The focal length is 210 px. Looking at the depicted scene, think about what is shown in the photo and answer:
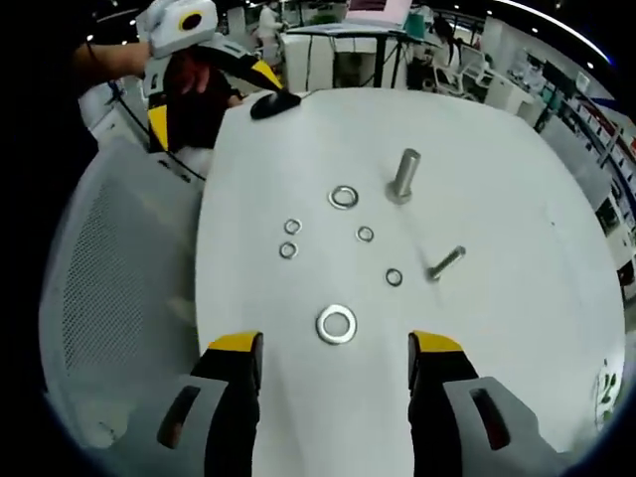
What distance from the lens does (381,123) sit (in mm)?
327

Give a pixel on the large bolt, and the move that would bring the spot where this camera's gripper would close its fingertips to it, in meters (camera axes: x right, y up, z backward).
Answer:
(402,176), offset (0.078, 0.133, -0.081)

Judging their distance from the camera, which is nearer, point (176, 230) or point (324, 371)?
point (324, 371)

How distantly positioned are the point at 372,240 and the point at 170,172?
26.8 centimetres

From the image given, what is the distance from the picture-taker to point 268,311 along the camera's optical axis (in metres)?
0.179

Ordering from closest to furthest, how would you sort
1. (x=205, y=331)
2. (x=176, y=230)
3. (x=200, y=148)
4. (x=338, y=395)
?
1. (x=338, y=395)
2. (x=205, y=331)
3. (x=176, y=230)
4. (x=200, y=148)

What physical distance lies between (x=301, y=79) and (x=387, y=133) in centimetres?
178.6

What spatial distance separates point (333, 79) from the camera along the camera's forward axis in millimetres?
1497

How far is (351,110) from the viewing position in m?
0.351

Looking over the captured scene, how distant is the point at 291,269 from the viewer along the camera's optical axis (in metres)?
0.198

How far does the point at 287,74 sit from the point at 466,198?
2004mm

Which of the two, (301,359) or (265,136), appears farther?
(265,136)

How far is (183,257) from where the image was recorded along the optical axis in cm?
20.9

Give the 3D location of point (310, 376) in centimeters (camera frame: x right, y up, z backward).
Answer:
(-1.3, -11.1, -15.1)

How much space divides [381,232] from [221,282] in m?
0.173

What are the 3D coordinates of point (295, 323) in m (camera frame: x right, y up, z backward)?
(-0.026, -0.070, -0.174)

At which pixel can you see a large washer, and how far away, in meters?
[337, 325], 0.173 meters

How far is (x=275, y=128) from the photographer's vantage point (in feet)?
1.055

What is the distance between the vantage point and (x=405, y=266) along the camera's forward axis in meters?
0.197
